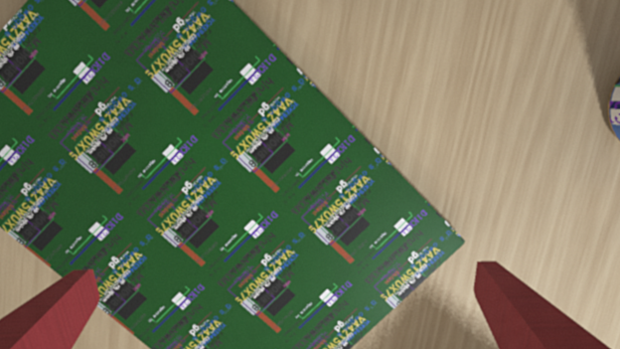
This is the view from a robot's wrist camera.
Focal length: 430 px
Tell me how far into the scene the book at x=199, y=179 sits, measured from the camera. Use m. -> 0.215 metres.
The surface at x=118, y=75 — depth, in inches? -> 8.0 inches.
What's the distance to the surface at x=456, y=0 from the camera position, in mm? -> 215 millimetres.
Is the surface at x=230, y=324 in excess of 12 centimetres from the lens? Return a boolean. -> True
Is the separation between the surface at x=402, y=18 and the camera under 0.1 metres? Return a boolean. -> False
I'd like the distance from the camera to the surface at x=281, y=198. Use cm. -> 21.9 centimetres.
